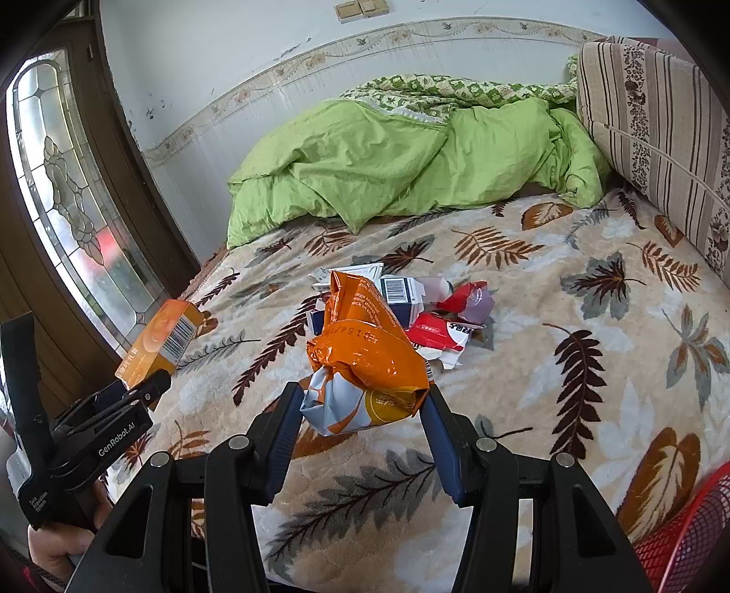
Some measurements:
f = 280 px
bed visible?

Yes

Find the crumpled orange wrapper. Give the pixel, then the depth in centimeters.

[365, 365], 10.6 cm

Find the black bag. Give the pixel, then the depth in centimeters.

I can't find the black bag in this picture.

